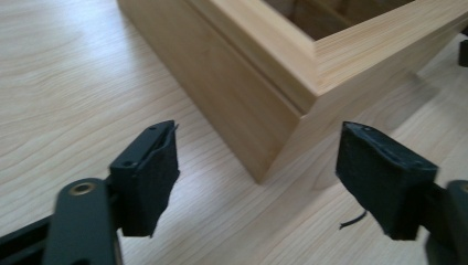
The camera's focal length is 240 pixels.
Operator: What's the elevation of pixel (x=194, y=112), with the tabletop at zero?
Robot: 0.000 m
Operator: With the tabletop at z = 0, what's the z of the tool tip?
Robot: 0.052 m
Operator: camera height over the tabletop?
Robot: 0.149 m
